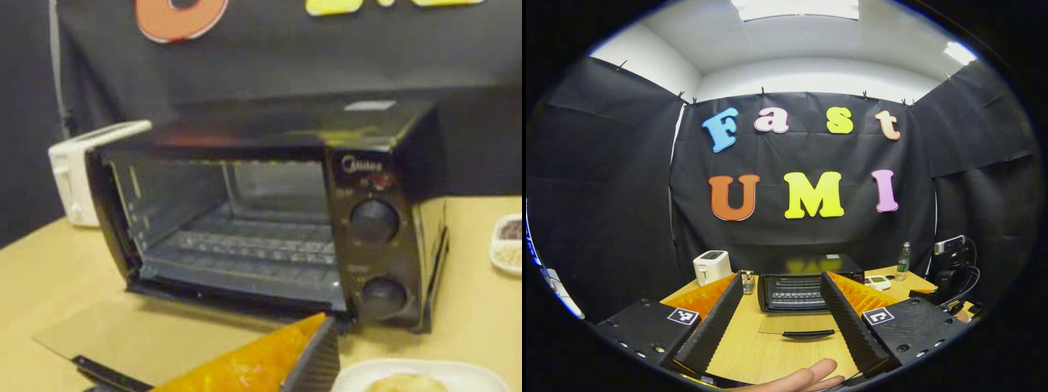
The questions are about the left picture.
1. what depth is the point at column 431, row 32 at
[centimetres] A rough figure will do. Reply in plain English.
The point at column 431, row 32 sits about 66 centimetres away.
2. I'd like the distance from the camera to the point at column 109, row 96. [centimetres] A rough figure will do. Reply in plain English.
It's roughly 107 centimetres from the lens.
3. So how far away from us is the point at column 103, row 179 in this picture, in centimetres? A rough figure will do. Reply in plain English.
46 centimetres.
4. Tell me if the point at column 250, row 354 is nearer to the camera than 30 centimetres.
yes
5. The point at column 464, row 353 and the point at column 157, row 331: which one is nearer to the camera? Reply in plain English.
Looks like the point at column 464, row 353.
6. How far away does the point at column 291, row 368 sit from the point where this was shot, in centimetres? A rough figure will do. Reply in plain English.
Depth: 12 centimetres.
